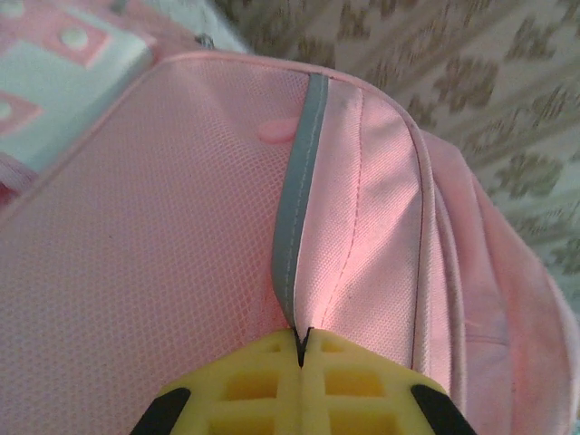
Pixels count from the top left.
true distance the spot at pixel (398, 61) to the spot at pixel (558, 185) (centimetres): 24.6
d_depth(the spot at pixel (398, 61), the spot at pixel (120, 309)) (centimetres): 31.5
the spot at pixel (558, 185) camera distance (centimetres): 42.4
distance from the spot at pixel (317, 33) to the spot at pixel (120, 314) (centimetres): 44.6
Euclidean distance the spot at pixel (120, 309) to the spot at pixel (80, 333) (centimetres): 1.3
